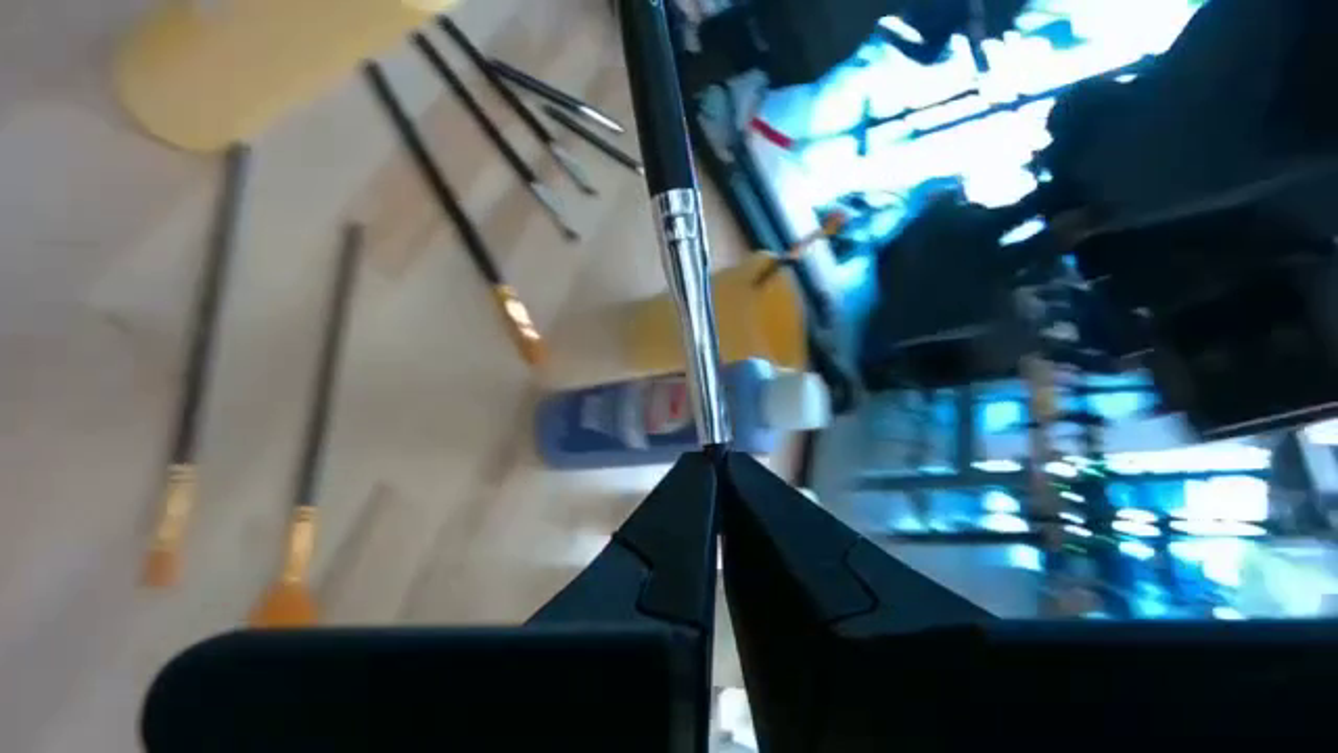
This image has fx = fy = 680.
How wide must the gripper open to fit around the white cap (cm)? About 3.3 cm, judging by the image.
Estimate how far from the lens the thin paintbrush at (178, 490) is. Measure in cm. I'd say 24.0 cm.
